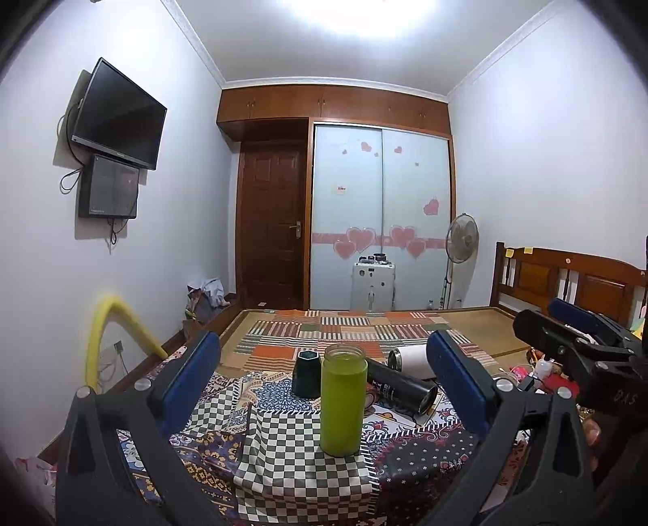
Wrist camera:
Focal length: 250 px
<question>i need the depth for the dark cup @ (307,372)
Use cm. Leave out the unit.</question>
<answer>45.4</answer>
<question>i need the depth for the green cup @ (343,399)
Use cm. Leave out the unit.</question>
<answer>27.7</answer>
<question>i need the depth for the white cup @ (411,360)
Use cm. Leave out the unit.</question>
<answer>47.6</answer>
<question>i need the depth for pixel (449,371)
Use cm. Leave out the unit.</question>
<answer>8.5</answer>
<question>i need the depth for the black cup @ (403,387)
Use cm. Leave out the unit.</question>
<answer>39.8</answer>
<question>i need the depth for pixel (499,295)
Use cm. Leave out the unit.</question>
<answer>159.0</answer>
